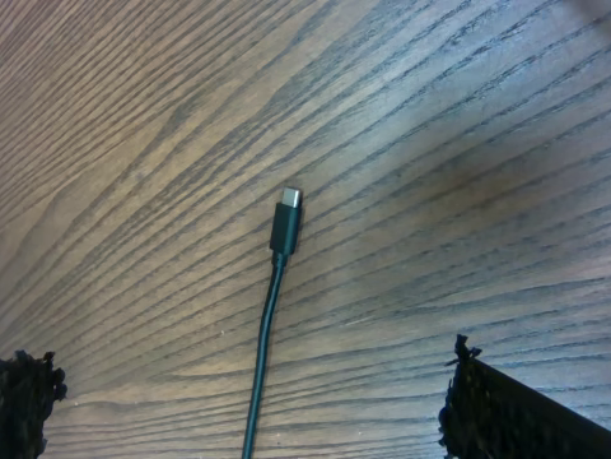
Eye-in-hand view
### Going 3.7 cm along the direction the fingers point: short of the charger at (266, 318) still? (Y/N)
Y

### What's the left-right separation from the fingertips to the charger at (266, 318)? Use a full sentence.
The lateral move that lines the hand up with the charger at (266, 318) is 0.6 cm right.

